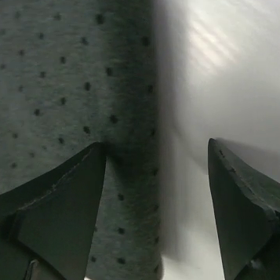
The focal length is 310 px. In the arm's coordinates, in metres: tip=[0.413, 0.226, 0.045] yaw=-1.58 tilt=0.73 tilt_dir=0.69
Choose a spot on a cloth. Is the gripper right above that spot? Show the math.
Cloth: at (31, 35)
Going straight down, the gripper lands at: (170, 137)
Error right in the picture ≈ -0.070 m
Error up in the picture ≈ 0.051 m
Picture right, in the arm's axes = (cos(yaw), sin(yaw)) = (cos(-1.58), sin(-1.58)) = (-0.009, -1.000)
Picture up, in the arm's axes = (-sin(yaw), cos(yaw)) = (1.000, -0.009)
Move = error right × picture right + error up × picture up = -0.070 × (-0.009, -1.000) + 0.051 × (1.000, -0.009) = (0.052, 0.070) m
New position = tip + move = (0.413, 0.226) + (0.052, 0.070) = (0.465, 0.296) m
Distance to move = √(0.052² + 0.070²) = 0.087 m
Lined up (within 0.02 m)? 0.087 ≥ 0.02, so no
